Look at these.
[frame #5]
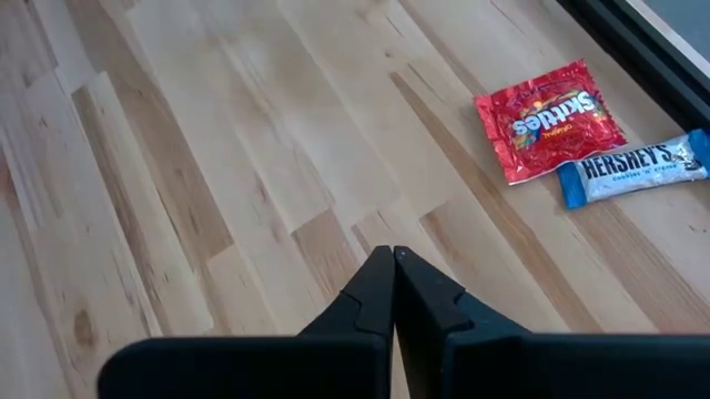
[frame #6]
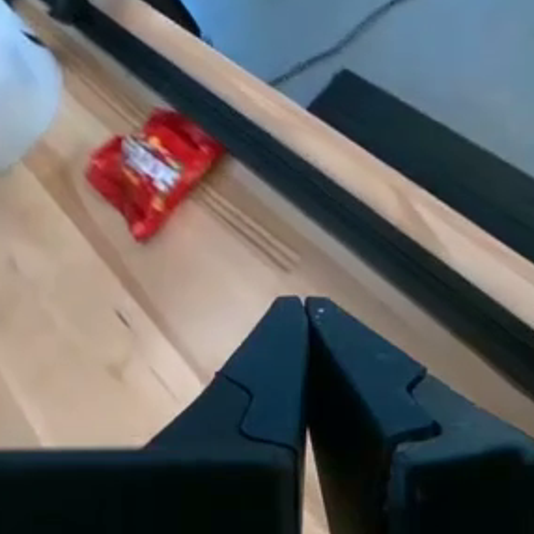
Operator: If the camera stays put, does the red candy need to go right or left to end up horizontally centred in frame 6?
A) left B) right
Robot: B
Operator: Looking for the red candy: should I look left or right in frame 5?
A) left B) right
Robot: B
